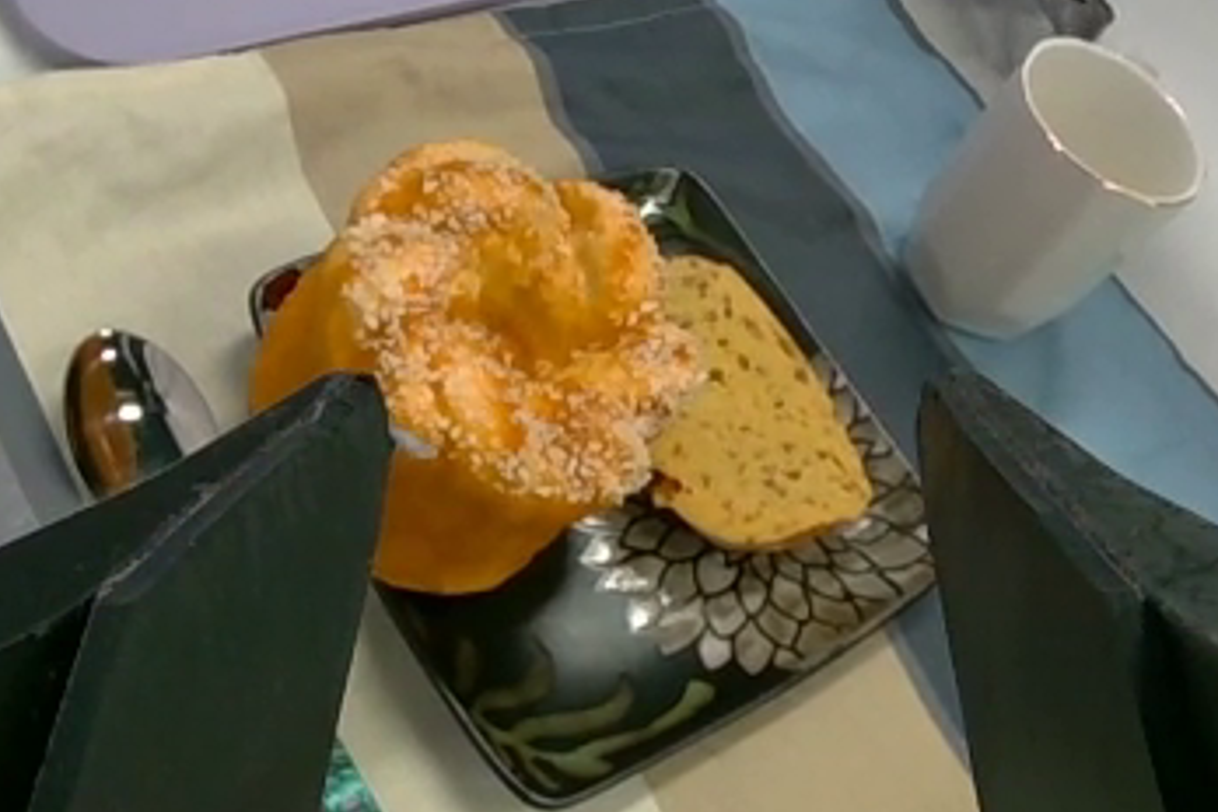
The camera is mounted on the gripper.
### Loading items starting from the right side of the image, is the big orange ridged pastry @ (491, 288) loaded after or before the white cup @ (1097, 124)?
after

### Taking error as where the robot ended minus where it should be, in image x increasing rightward: if it should be at the big orange ridged pastry @ (491, 288) but ended at the white cup @ (1097, 124), is the error negative or positive?
positive

